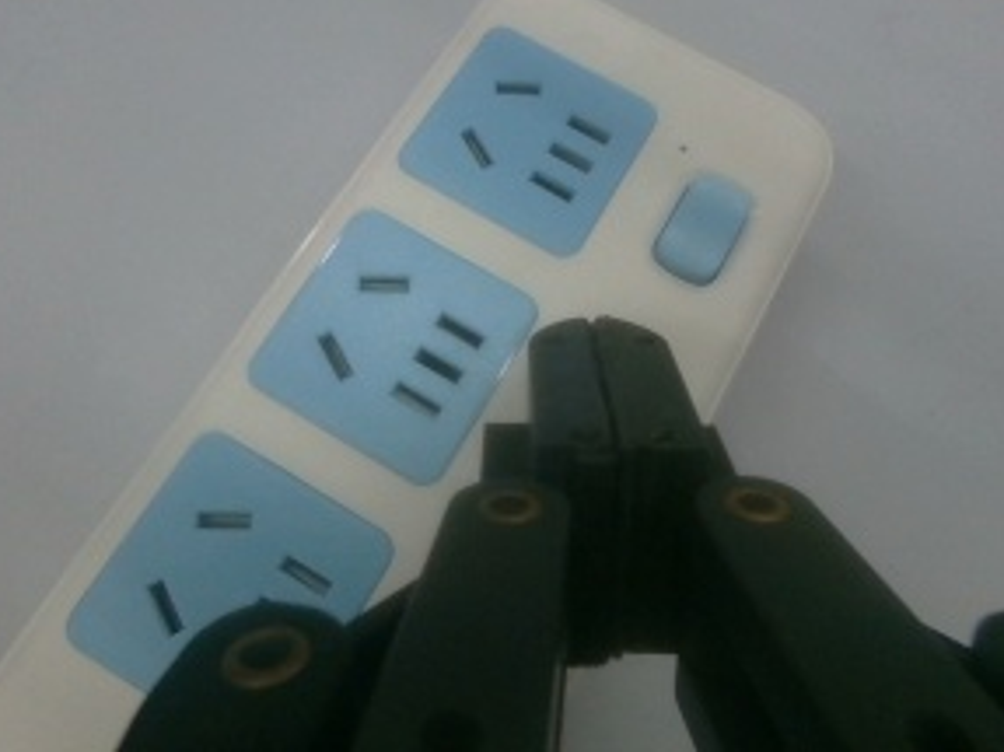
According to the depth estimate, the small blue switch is 12.8 cm from the camera.
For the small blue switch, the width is 1.1 cm.
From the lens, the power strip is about 13.1 cm away.
